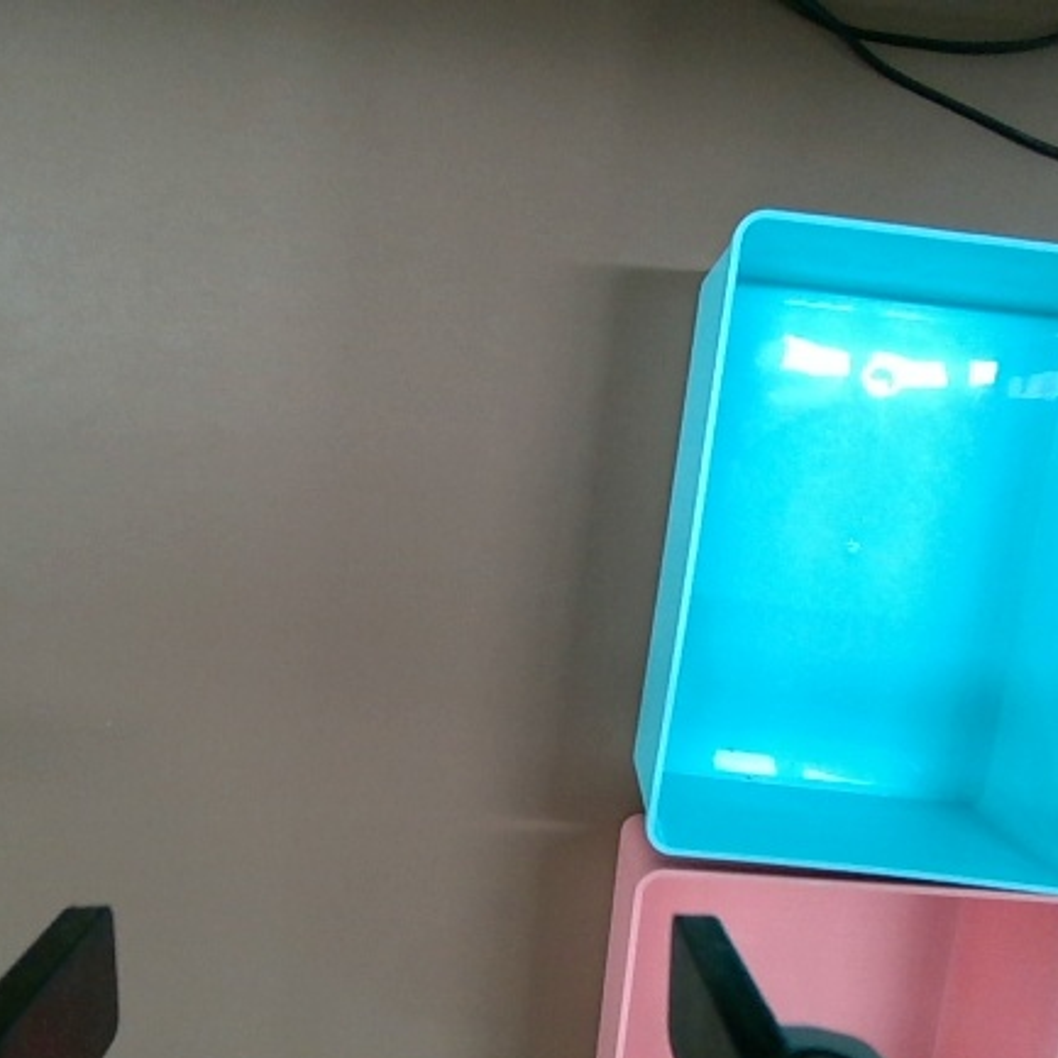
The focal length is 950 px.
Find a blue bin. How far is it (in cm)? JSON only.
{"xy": [941, 428], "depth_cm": 56.0}
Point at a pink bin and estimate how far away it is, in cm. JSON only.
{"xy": [954, 978], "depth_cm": 60.4}
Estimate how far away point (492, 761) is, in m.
0.588
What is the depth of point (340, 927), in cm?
60.4
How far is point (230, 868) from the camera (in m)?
0.598
